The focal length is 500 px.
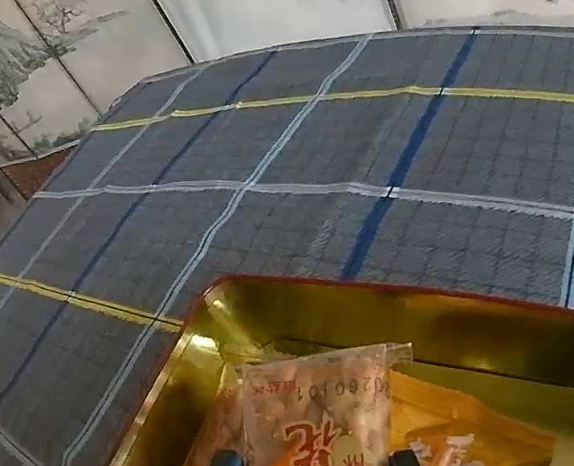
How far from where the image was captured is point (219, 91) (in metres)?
0.477

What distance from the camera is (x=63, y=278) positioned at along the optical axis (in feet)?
1.158

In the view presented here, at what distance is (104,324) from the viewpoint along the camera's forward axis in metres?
0.289

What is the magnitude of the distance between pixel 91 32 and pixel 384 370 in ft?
4.354

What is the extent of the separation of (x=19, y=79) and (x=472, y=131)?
1.613 metres

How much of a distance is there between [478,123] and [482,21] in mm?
658

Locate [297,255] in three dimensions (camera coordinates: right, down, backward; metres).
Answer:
(0.005, 0.012, -0.260)

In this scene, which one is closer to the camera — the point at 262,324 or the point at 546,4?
the point at 262,324

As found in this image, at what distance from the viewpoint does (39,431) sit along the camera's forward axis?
0.812 ft

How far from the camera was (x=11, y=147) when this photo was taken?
182.5 centimetres

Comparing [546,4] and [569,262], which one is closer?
[569,262]

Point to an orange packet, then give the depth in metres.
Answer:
(482,448), 0.127 metres

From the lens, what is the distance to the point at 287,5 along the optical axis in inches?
37.51

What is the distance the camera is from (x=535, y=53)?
0.323m

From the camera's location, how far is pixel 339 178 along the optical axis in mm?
295

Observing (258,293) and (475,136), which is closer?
(258,293)

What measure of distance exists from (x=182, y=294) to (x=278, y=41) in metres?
0.884

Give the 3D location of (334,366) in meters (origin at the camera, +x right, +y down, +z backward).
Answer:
(0.012, 0.034, -0.123)
